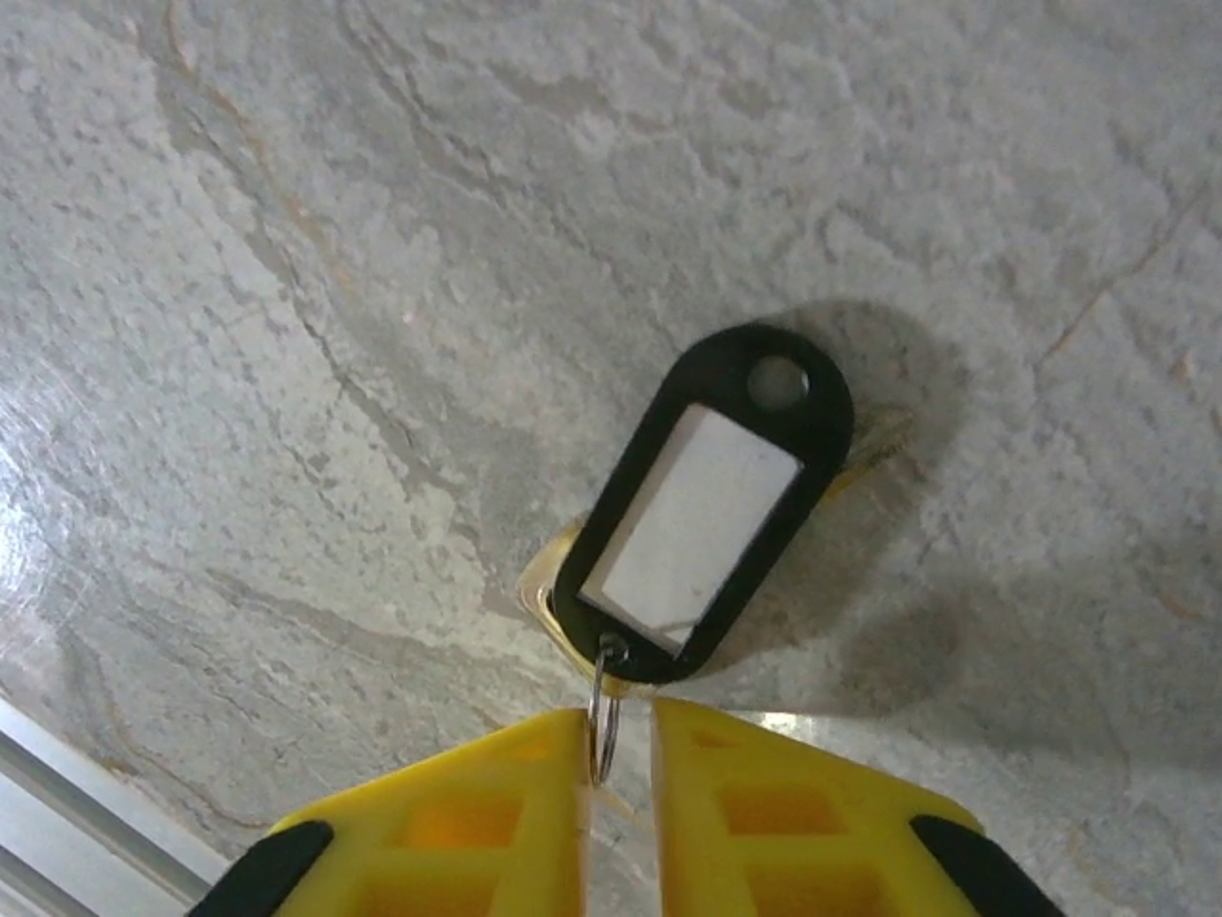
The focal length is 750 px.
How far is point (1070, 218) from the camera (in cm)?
7.3
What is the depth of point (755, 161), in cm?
7.7
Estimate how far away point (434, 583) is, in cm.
10.3
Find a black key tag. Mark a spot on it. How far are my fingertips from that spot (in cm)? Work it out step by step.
Where the fingertips would meet: pixel (622, 741), depth ≈ 9.3 cm
Black key tag: pixel (697, 505), depth ≈ 8.7 cm
Ahead = object depth − fingertip depth = 8.7 − 9.3 = -0.6 cm
Right of the fingertips ≈ 0.9 cm
Down from the fingertips ≈ -3.0 cm
Total distance = √(ahead² + right² + down²) = √((-0.6)² + 0.9² + (-3.0)²) = 3.2 cm
